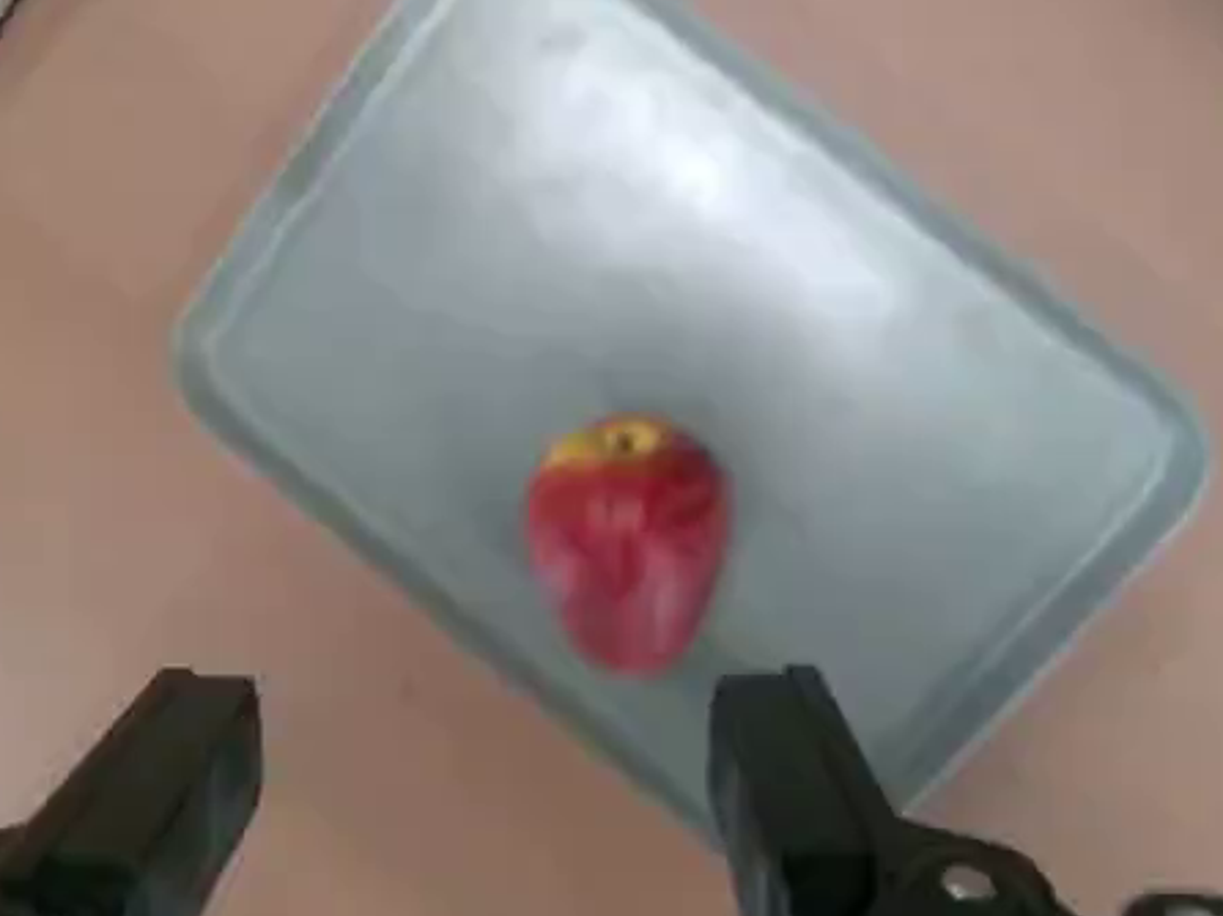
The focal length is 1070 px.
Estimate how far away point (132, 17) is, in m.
0.45
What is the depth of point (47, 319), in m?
0.47
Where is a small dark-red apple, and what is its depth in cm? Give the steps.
Pixel: (626, 536)
Opposite edges: (609, 666), (640, 419)
Size in the image = √((640 - 609)² + (666 - 419)²) = 249 px
Actual size ≈ 8.8 cm
Distance from the camera = focal length × actual size / size in the image = 1070 × 8.8 / 249 = 37.8 cm
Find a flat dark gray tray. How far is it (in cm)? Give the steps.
Pixel: (881, 319)
Opposite edges: (320, 119), (1028, 686)
Size in the image = √((1028 - 320)² + (686 - 119)²) = 907 px
Actual size ≈ 35.6 cm
Distance from the camera = focal length × actual size / size in the image = 1070 × 35.6 / 907 = 42.0 cm
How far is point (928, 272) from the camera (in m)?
0.39
